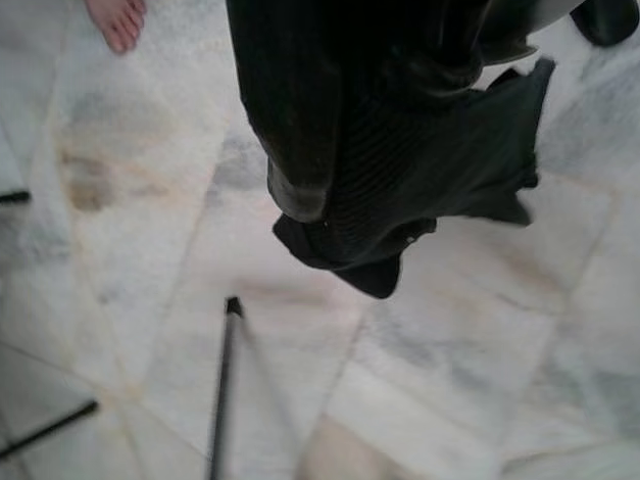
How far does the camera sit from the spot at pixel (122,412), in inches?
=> 30.1 inches
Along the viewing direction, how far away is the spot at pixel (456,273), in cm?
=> 62.1 centimetres
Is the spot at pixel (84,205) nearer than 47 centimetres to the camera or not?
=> no
